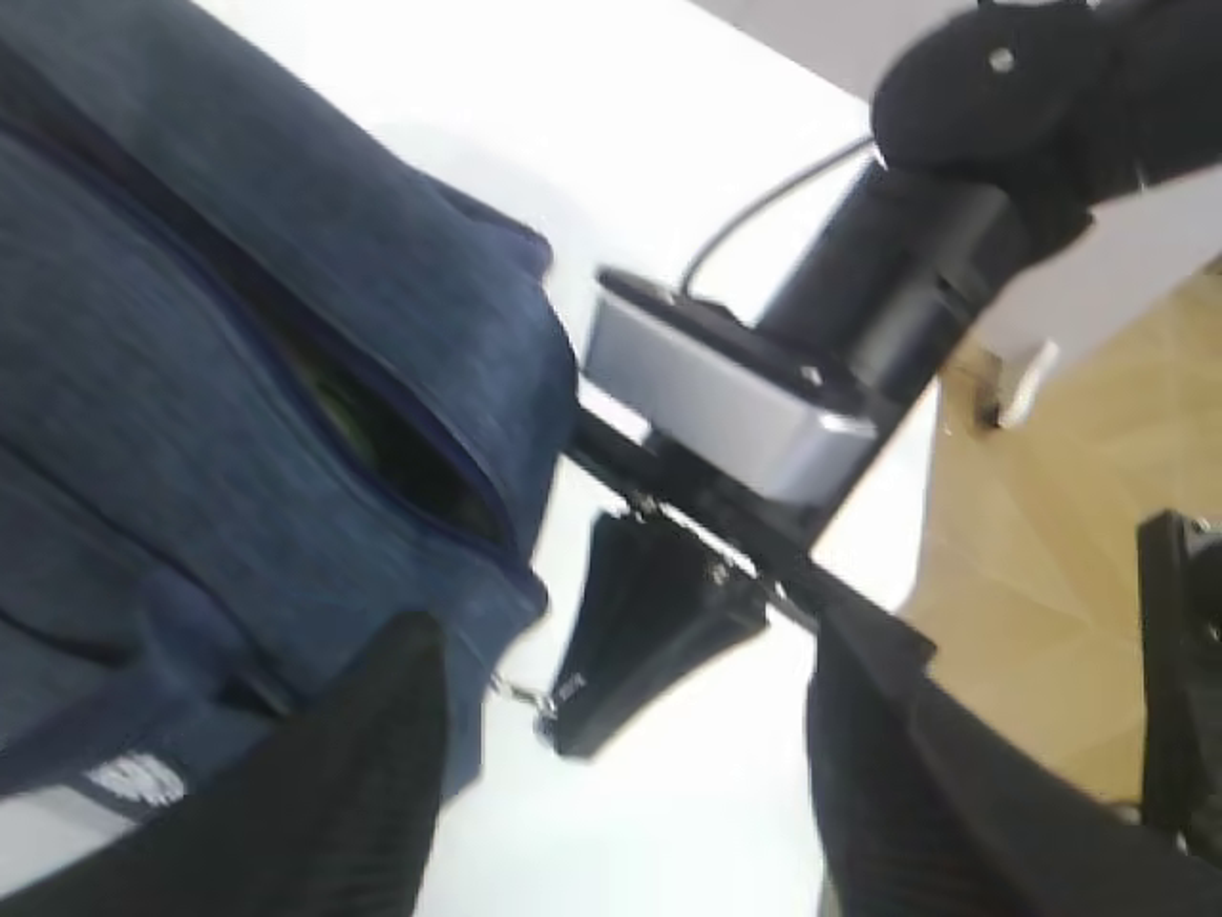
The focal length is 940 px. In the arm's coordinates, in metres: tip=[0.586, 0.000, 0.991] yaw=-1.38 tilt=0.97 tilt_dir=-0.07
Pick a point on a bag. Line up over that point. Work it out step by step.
Bag: pixel (291, 373)
Going straight down, the gripper lands at: (362, 893)
Offset right in the image ≈ -0.051 m
Offset up in the image ≈ 0.077 m
Image right, in the arm's axes = (cos(yaw), sin(yaw)) = (cos(-1.38), sin(-1.38)) = (0.190, -0.982)
Image up, in the arm's axes = (-sin(yaw), cos(yaw)) = (0.982, 0.190)
Move = offset right × image right + offset up × image up = -0.051 × (0.190, -0.982) + 0.077 × (0.982, 0.190) = (0.066, 0.065) m
Goal = tip + move = (0.586, 0.000) + (0.066, 0.065) = (0.652, 0.065) m
Distance to move = √(0.066² + 0.065²) = 0.093 m
Already lined up (within 0.02 m)? 0.093 ≥ 0.02, so no
